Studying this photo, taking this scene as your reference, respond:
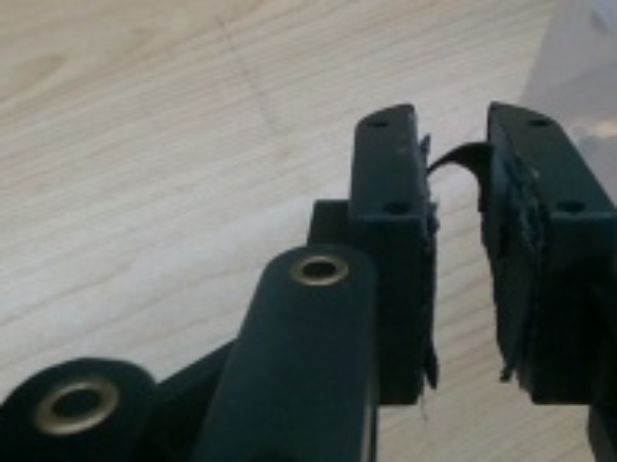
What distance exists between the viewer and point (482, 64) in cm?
27.3

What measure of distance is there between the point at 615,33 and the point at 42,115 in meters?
0.20

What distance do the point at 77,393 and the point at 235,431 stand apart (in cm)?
1.7

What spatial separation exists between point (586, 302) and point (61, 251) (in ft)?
0.65

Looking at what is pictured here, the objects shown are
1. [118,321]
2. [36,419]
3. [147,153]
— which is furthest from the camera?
[147,153]

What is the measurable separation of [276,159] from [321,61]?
0.05m

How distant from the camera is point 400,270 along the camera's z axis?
0.09 meters

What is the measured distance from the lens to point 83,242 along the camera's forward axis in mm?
243

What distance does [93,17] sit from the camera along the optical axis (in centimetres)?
28.5

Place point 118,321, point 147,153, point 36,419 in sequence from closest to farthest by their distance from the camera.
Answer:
1. point 36,419
2. point 118,321
3. point 147,153

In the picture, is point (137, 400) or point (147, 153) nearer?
point (137, 400)

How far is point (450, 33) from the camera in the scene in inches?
11.02

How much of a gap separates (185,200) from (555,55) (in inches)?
5.33

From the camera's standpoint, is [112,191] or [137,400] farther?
[112,191]

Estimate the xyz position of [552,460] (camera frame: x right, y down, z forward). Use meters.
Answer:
(0.075, 0.070, 0.208)

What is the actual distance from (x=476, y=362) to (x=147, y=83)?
0.525 ft

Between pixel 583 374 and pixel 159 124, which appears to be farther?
pixel 159 124

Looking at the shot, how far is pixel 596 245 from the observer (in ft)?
0.25

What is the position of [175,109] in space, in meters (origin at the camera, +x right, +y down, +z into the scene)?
(-0.049, -0.046, 0.266)

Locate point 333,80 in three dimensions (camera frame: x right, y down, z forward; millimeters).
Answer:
(11, -60, 270)

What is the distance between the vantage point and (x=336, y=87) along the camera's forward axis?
269 millimetres

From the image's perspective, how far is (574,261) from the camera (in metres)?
0.08

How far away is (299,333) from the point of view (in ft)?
0.23
